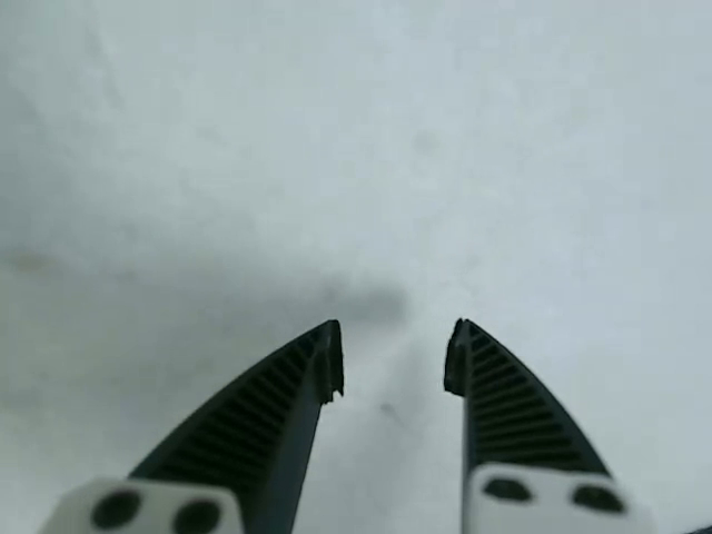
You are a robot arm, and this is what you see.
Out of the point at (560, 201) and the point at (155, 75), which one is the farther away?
point at (560, 201)
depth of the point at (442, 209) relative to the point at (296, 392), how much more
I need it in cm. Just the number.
3.8
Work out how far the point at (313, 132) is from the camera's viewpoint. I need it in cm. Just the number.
12.9
